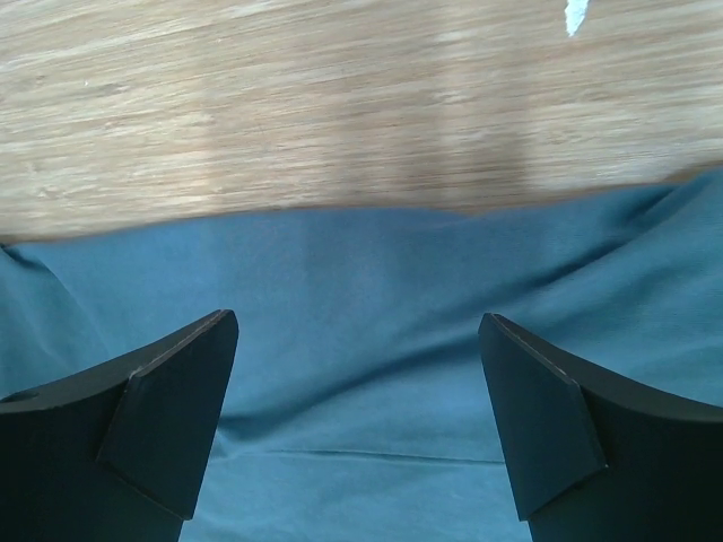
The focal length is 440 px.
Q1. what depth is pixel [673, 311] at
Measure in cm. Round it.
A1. 18 centimeters

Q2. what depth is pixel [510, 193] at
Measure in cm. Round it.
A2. 19 centimeters

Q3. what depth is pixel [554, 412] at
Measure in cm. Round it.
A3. 9 centimeters

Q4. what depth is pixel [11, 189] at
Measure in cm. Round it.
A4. 27 centimeters

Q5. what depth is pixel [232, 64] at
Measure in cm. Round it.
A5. 21 centimeters

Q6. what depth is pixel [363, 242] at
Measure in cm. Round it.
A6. 21 centimeters

